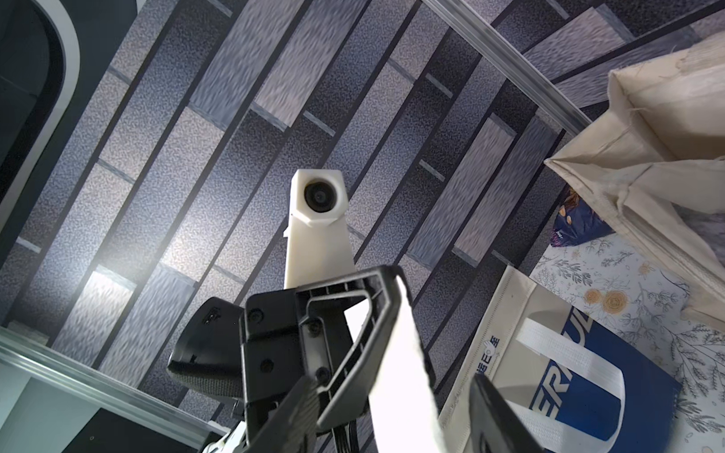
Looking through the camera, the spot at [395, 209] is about 0.670 m away.
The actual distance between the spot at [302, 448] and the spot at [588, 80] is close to 0.731 m.
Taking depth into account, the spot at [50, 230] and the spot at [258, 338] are 0.714 m apart.
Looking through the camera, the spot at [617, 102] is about 0.288 m away.
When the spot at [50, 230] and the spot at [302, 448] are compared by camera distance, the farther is the spot at [50, 230].
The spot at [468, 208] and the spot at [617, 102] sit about 0.403 m from each other.
